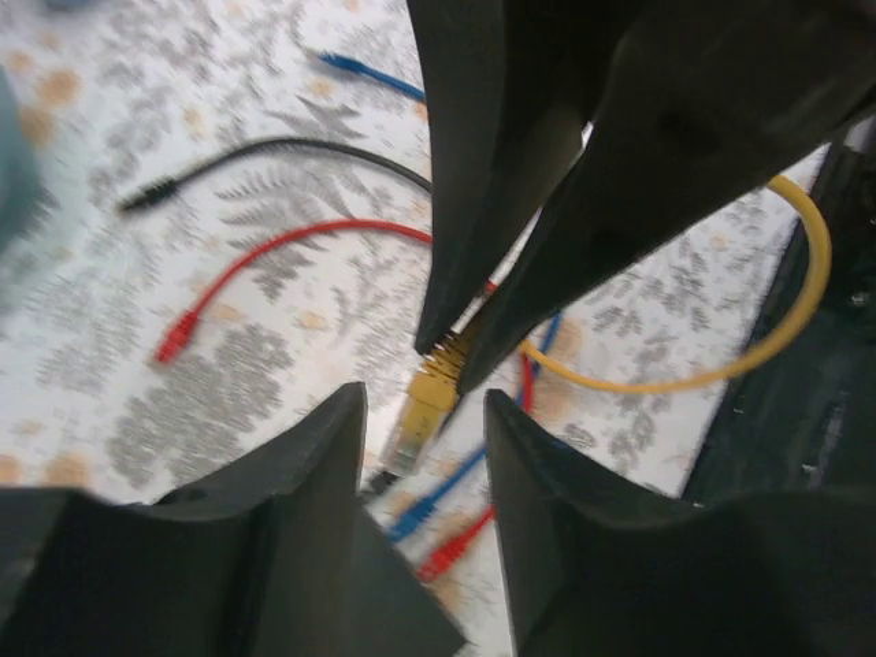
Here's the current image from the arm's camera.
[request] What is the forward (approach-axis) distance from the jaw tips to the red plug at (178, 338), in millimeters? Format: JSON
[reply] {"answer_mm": 135}
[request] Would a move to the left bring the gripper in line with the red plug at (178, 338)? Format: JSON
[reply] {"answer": true}
